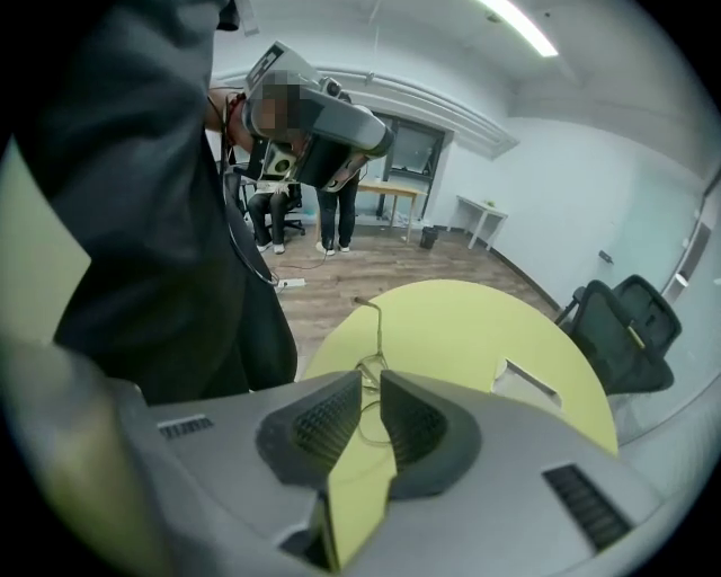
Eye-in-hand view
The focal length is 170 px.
sensor-to-point x=370, y=405 distance (metres)	0.21
depth at point x=260, y=192 (metres)	1.57
point x=444, y=357 → point x=441, y=241 length (metres)	2.74
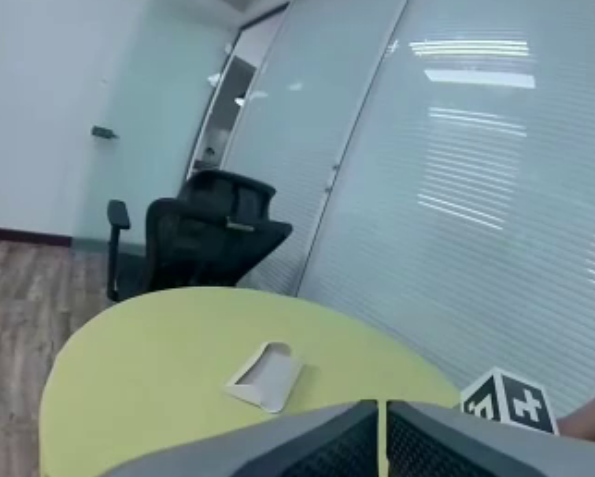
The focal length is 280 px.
sensor-to-black office chair seen at x=204, y=228 distance (metres)	0.90
depth at point x=259, y=82 (metres)	1.85
point x=259, y=82 → the black office chair seen at x=204, y=228 length (metres)	1.39
